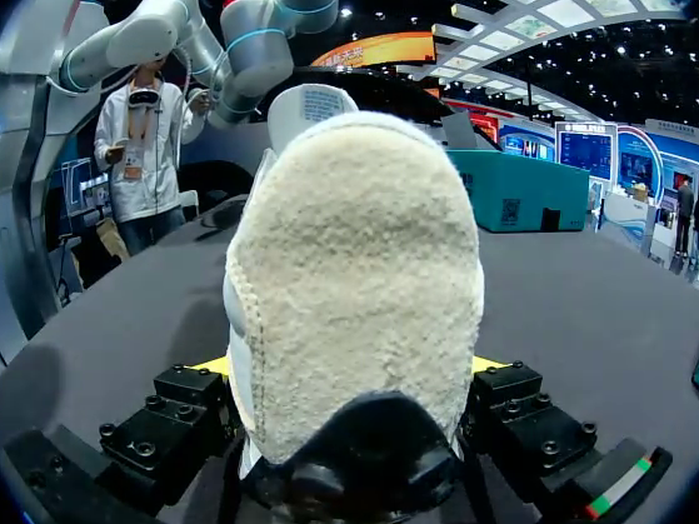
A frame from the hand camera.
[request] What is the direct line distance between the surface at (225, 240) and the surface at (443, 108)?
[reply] 2.738 metres
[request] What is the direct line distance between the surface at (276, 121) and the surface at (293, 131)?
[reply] 0.014 metres
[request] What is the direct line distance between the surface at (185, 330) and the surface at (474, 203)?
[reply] 0.491 metres
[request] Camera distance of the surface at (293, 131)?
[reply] 0.148 metres
